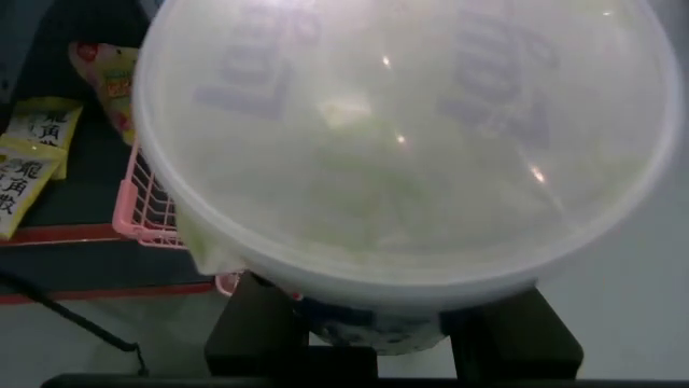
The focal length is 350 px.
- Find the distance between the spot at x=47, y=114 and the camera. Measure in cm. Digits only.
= 75.4
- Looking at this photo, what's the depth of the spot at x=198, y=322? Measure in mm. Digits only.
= 1113
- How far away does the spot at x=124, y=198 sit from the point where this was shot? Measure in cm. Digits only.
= 49.4
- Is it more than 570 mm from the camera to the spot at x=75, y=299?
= yes
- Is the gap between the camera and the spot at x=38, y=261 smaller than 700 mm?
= no
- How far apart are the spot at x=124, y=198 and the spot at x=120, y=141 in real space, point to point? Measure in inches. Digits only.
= 13.9
